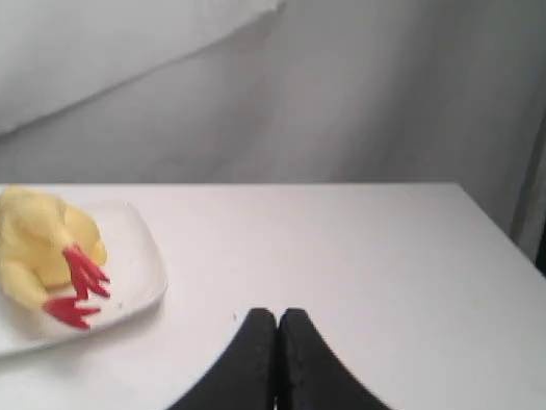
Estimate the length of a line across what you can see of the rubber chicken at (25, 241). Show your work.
Actual size: about 8.3 cm
Endpoints: (0, 283), (54, 196)
Size in pixels = sqrt((54 - 0)^2 + (283 - 196)^2) = 102 px
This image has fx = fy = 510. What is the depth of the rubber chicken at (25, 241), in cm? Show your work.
Distance from the camera = focal length * actual size / size in pixels = 510 * 8.3 / 102 = 41.5 cm
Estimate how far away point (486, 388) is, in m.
0.38
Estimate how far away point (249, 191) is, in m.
0.67
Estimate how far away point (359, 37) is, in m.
0.83
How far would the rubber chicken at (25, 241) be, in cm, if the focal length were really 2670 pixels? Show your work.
Distance from the camera = focal length * actual size / size in pixels = 2670 * 8.3 / 102 = 217.3 cm
